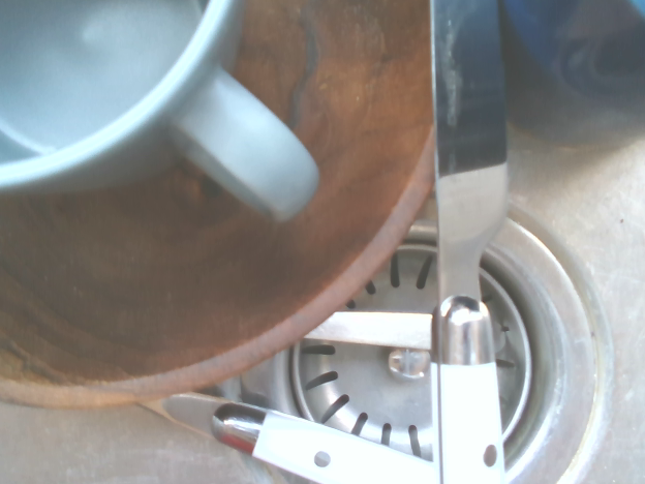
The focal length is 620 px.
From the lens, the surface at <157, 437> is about 19.1 cm away.
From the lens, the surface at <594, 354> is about 18.6 cm away.
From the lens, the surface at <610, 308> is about 18.6 cm away.
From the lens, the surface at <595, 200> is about 18.6 cm away.
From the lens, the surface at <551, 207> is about 18.7 cm away.
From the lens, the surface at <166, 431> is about 19.1 cm away.
